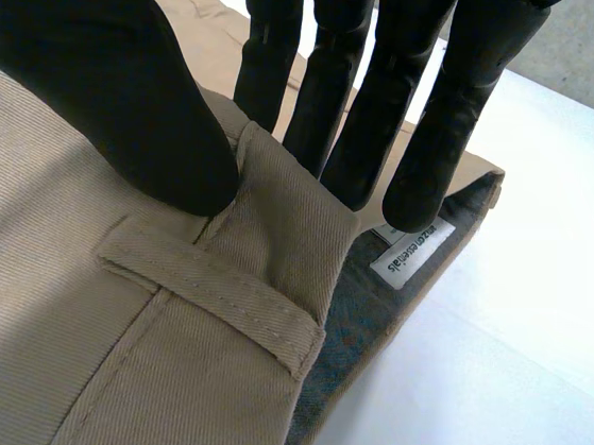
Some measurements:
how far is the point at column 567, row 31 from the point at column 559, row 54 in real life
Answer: approximately 2.9 centimetres
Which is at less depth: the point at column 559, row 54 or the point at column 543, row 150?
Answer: the point at column 543, row 150
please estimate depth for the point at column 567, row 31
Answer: approximately 56.1 centimetres
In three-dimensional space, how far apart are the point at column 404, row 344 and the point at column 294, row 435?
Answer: approximately 6.2 centimetres
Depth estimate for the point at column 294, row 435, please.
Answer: approximately 13.4 centimetres
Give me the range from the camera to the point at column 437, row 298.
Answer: approximately 19.9 centimetres
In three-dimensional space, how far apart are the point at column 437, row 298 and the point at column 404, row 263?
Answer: approximately 2.2 centimetres
